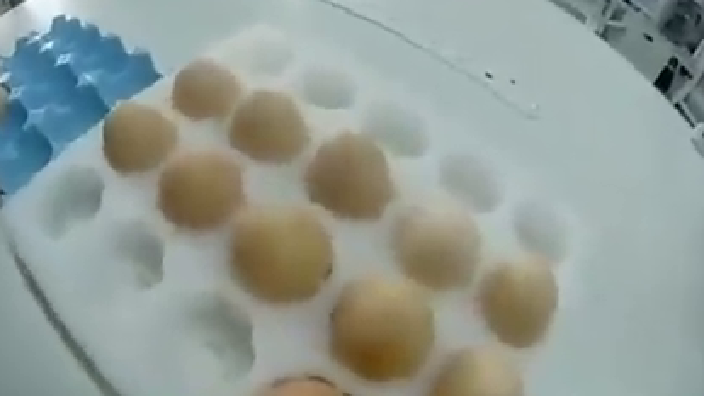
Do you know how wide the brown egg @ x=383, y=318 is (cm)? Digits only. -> 4.0
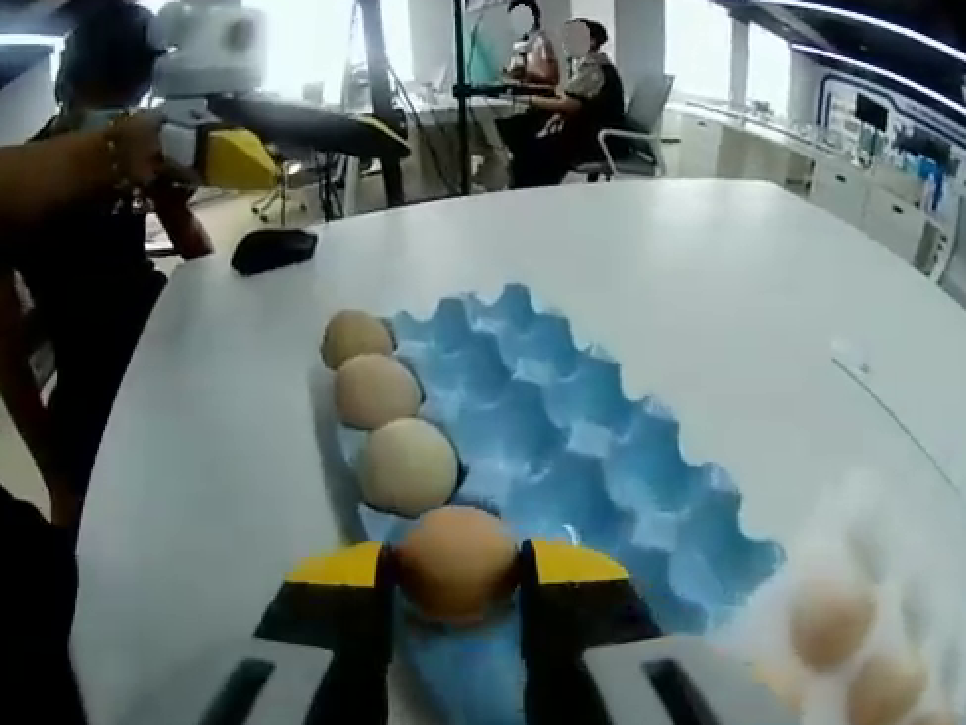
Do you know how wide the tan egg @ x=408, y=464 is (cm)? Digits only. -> 3.8
